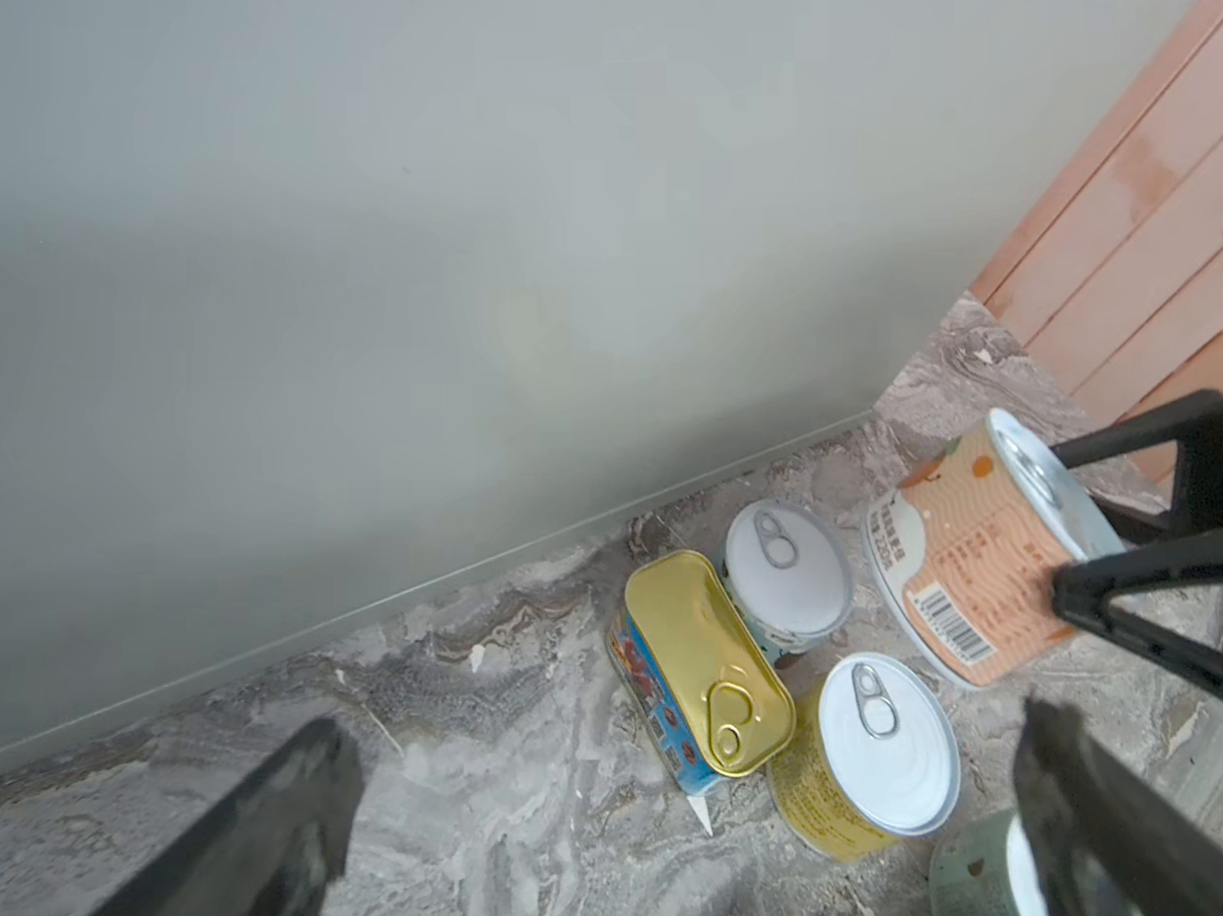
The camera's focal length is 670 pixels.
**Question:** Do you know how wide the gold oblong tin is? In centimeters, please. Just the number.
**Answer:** 6.5

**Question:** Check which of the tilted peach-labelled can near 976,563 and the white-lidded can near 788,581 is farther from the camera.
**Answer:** white-lidded can

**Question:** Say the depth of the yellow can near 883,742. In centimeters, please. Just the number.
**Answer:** 32.3

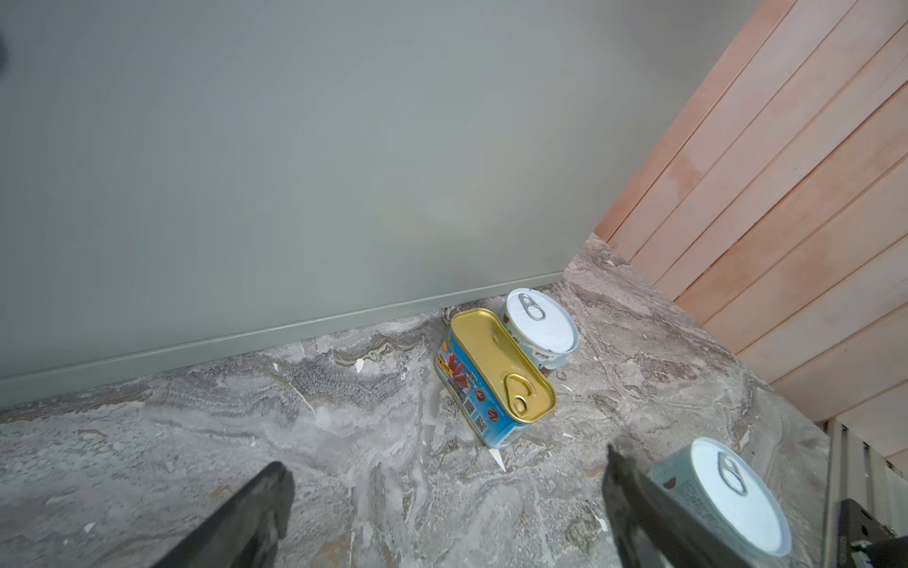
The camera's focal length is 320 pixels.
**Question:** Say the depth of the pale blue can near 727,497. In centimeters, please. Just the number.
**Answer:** 23.3

